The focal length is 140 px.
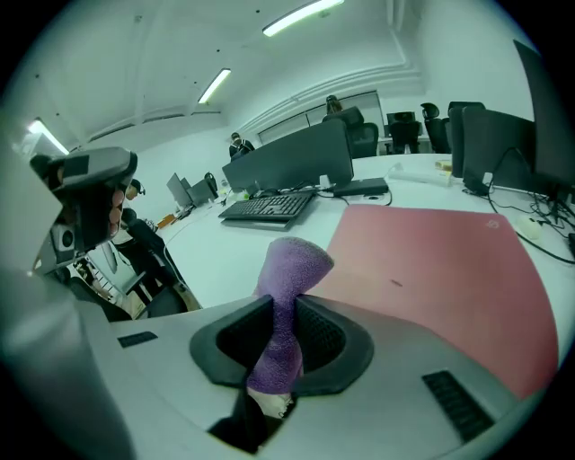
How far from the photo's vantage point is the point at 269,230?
0.403 metres

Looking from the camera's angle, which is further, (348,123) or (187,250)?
(348,123)

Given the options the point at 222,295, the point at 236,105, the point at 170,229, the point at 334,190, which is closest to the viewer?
the point at 222,295

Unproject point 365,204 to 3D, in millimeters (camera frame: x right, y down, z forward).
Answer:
(223, -65, 345)

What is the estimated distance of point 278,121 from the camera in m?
3.329

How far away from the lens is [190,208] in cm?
146.6

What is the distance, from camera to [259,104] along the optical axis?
9.464 ft

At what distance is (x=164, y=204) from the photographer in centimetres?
274.1

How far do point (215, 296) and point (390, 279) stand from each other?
317 millimetres

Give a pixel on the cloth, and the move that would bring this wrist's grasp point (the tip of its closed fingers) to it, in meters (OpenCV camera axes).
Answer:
(290,265), offset (0.011, -0.023, 0.000)

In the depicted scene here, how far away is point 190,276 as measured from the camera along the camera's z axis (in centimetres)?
33.3

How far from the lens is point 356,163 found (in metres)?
0.800

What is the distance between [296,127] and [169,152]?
11.587 feet

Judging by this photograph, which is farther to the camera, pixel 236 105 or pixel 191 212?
pixel 236 105

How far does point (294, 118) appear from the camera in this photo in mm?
3116

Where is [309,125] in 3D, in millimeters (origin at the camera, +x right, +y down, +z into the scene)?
(634, -2702, 3064)

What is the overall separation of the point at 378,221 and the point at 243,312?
0.317m

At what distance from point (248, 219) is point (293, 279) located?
1.296ft
